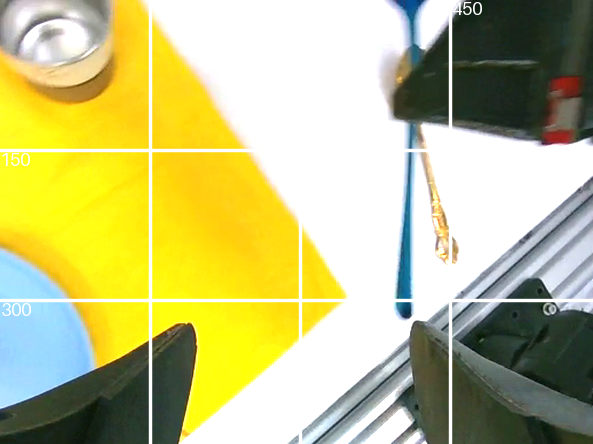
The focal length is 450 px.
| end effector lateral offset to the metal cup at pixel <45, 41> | 7.4 inches to the left |
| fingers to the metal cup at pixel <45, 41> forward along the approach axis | 10.1 inches |
